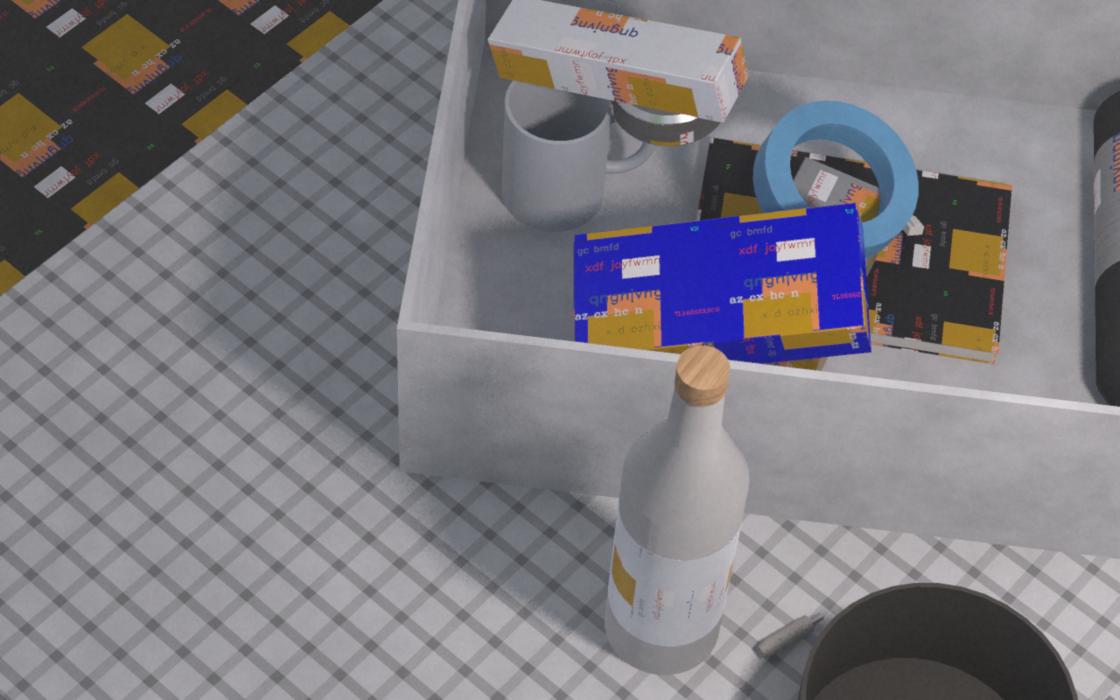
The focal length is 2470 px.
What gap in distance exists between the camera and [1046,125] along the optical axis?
6.178 feet

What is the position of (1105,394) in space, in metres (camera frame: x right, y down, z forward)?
(0.375, 0.030, 1.700)

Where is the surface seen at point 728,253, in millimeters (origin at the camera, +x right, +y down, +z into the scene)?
(110, -63, 1622)

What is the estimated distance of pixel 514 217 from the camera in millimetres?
1811

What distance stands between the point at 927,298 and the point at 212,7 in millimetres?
1555

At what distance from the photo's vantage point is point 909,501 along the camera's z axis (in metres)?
1.644

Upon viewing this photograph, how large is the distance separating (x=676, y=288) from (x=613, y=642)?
23.5cm

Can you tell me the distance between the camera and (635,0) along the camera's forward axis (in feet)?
6.077

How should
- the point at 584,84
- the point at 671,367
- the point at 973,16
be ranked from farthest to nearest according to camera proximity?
the point at 973,16 → the point at 584,84 → the point at 671,367

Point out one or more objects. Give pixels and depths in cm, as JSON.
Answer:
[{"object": "box", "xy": [619, 58], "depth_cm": 166.7}]

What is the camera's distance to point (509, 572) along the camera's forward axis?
164.6cm

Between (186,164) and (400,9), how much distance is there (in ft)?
0.722

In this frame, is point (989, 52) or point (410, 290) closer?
point (410, 290)

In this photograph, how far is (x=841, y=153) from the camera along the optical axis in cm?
185.9

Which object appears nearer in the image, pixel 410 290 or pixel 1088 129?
pixel 410 290

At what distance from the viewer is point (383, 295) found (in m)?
1.770

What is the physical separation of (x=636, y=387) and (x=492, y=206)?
0.295m

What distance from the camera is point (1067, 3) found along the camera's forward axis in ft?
5.912
